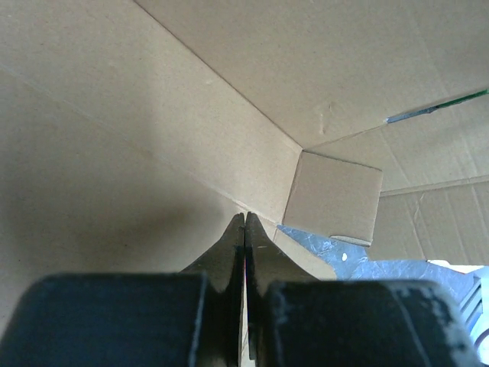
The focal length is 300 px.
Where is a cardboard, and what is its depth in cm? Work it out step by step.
Location: (340, 210)
Edge pixels: (292, 187), (376, 209)
Size in the image = sqrt((376 - 292)^2 + (209 - 187)^2) = 87 px
Actual size: about 5.6 cm
Distance from the camera = focal length * actual size / size in the image = 300 * 5.6 / 87 = 19.3 cm
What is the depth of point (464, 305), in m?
0.511
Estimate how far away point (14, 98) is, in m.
0.105
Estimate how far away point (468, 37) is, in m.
0.105
